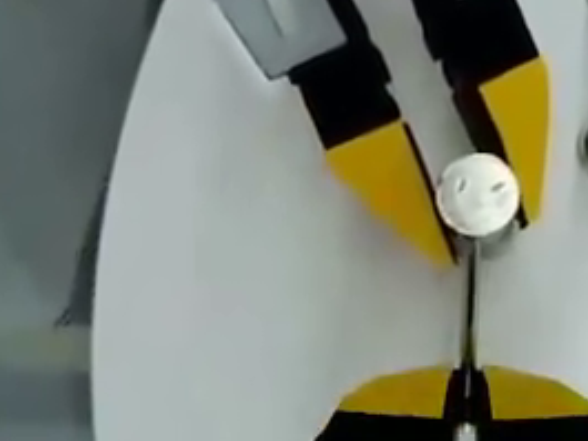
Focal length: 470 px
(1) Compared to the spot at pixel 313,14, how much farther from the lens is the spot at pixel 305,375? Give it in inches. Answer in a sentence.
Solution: The front-to-back separation from the spot at pixel 313,14 back to the spot at pixel 305,375 is 2.8 inches.
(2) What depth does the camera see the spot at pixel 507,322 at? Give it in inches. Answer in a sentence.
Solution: The depth at the spot at pixel 507,322 is 5.9 inches.
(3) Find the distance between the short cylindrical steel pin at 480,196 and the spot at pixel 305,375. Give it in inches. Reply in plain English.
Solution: Straight-line distance, the short cylindrical steel pin at 480,196 to the spot at pixel 305,375: 4.3 inches.
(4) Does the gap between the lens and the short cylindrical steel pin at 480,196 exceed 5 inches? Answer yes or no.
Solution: No
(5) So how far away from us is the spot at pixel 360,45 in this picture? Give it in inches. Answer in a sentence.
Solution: The depth of the spot at pixel 360,45 is 4.2 inches.
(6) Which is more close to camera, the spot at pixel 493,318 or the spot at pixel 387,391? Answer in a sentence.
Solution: Between the spot at pixel 493,318 and the spot at pixel 387,391, the one more in the foreground is the spot at pixel 387,391.
